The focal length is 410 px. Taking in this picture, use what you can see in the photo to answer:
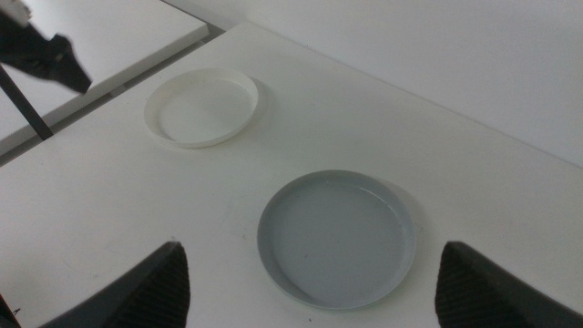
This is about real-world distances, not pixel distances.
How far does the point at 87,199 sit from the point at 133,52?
36.0cm

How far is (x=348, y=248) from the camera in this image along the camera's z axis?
482 mm

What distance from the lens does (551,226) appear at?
0.485m

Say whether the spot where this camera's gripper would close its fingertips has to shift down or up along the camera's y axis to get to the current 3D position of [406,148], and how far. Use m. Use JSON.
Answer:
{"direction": "up", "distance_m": 0.058}

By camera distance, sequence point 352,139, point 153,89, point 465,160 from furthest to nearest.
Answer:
point 153,89, point 352,139, point 465,160

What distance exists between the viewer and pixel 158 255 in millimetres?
105

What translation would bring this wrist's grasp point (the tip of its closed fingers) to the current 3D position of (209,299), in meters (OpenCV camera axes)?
(-0.092, 0.116, 0.338)

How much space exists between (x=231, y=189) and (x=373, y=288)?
22.7cm

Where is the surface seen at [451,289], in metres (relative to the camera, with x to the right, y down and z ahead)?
(0.044, 0.033, 0.109)

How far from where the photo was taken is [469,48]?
1.803 feet

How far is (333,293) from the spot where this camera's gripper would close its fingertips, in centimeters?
34.7

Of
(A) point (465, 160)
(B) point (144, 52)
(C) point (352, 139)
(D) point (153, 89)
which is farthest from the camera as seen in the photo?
(B) point (144, 52)

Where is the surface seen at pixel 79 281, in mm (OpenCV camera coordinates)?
(-241, 135, 485)

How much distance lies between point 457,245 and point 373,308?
13.87 inches

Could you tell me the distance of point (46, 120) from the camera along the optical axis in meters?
0.703

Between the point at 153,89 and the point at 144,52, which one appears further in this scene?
the point at 144,52

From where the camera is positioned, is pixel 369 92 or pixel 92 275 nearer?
pixel 92 275

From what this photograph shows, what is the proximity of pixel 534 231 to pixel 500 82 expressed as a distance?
0.652 feet

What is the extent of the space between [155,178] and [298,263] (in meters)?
0.247

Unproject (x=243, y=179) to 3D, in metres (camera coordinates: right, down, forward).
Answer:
(-0.058, 0.019, 0.569)

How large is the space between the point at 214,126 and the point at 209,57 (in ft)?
0.651

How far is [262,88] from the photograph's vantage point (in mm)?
701

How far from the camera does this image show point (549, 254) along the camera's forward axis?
461mm

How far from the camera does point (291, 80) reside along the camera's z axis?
2.333ft

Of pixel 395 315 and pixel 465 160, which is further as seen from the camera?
pixel 465 160

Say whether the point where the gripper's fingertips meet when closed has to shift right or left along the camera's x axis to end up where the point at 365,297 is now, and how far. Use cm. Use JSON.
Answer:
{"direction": "right", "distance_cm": 7.9}

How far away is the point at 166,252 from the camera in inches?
4.20
